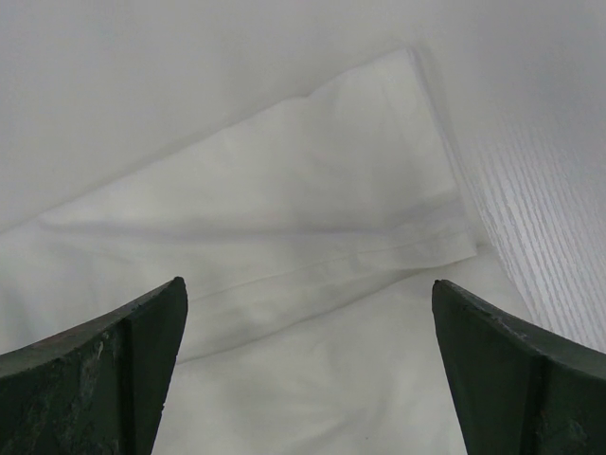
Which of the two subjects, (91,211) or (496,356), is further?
(91,211)

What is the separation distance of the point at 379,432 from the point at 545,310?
0.12m

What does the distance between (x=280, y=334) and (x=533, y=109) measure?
192mm

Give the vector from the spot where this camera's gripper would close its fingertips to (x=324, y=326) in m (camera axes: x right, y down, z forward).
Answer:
(0.011, 0.038, 0.098)

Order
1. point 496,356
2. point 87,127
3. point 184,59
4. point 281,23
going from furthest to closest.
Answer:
point 87,127 → point 184,59 → point 281,23 → point 496,356

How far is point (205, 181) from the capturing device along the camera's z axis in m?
0.27

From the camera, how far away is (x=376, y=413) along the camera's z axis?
0.24 m

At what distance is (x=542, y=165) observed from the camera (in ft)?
0.68

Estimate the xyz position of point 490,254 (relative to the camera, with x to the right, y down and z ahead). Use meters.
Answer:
(0.102, 0.015, 0.217)

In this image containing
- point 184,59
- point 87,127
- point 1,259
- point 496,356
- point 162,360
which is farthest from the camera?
point 1,259

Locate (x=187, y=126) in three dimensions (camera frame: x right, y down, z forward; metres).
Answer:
(-0.075, -0.066, 0.270)

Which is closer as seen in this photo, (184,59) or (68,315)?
(184,59)

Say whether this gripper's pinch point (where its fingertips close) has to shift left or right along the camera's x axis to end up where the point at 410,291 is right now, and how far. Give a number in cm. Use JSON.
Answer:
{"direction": "right", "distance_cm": 5.9}

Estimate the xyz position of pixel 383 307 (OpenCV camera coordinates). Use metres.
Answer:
(0.047, 0.046, 0.236)

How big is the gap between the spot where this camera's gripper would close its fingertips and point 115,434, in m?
0.07

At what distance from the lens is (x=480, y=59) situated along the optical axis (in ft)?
0.71

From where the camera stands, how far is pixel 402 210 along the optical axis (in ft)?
0.76

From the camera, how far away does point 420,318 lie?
230 millimetres

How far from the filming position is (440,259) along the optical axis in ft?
0.74

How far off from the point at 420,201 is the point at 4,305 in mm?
321

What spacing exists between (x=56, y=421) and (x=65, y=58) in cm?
29.9

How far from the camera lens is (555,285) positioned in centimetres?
20.8

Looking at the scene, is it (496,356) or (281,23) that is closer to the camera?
(496,356)

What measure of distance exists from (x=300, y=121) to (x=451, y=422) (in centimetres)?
19.5

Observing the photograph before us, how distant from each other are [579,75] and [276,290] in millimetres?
203

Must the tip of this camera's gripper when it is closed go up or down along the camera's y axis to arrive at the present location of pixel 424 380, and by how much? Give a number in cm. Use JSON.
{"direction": "down", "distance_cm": 6.6}

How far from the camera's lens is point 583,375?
65mm
